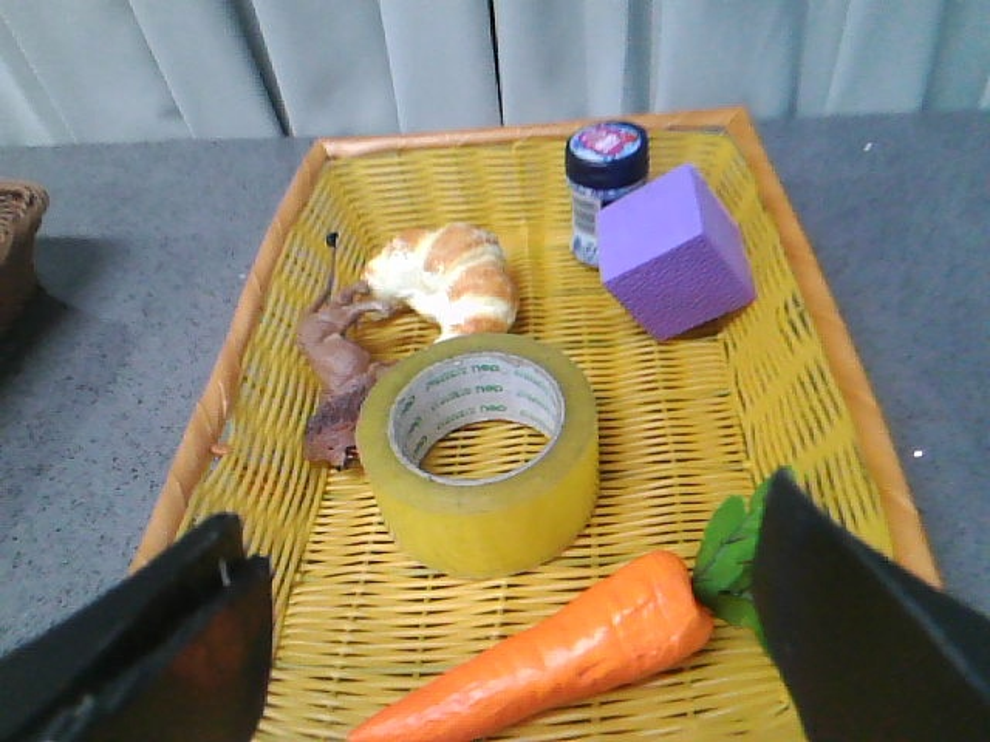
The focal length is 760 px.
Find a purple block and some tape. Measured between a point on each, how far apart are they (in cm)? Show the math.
Purple block: at (672, 255), depth ≈ 38.2 cm
Tape: at (497, 526), depth ≈ 31.5 cm
Offset in the image plane ≈ 14.9 cm
Depth offset = 38.2 − 31.5 = 6.7 cm
Straight-line distance = √(offset in the image plane² + depth offset²) = √(14.9² + 6.7²) = 16.3 cm
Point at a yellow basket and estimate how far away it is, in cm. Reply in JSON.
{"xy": [761, 390], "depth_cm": 37.5}
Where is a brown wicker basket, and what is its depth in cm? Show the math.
Pixel: (28, 209)
Opposite edges: (24, 181), (24, 303)
Apparent span = 303 − 181 = 122 px
Actual span ≈ 8.1 cm
Distance from the camera = focal length × actual span ÷ apparent span = 760 × 8.1 ÷ 122 = 50.5 cm
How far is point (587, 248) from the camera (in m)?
0.469
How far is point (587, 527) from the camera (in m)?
0.357
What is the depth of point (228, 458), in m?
0.350
